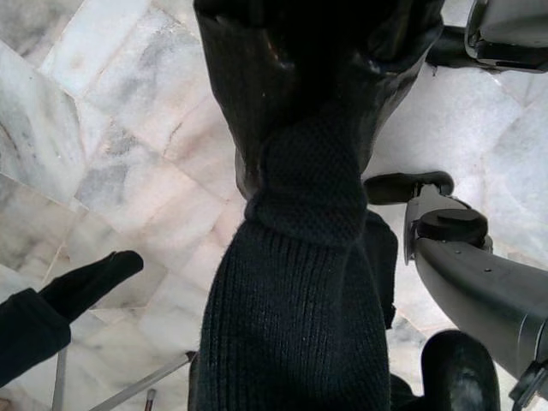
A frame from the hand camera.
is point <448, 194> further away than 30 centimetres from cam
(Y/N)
Y
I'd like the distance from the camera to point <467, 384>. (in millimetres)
85 millimetres
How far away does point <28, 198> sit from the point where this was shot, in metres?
0.903 metres
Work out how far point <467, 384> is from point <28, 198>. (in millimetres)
1080 millimetres
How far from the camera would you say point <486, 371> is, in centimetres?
8.7 centimetres
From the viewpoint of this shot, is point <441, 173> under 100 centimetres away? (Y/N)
Y
